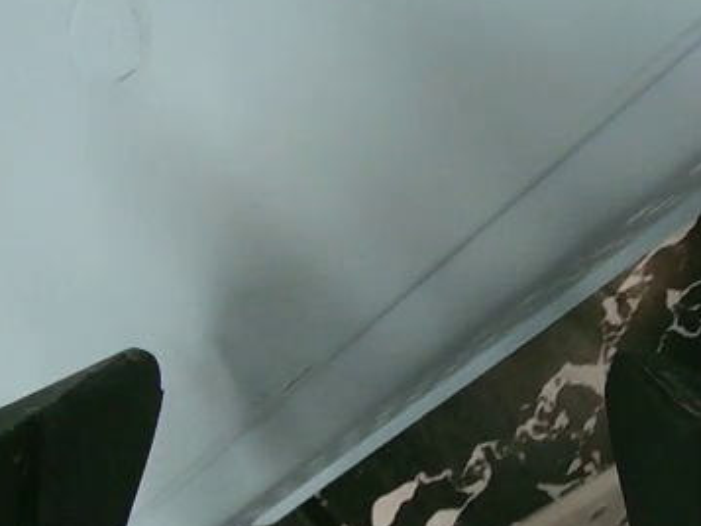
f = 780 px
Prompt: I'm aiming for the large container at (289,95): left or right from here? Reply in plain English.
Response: Left.

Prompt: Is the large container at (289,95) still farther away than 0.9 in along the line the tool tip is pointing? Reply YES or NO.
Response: YES.

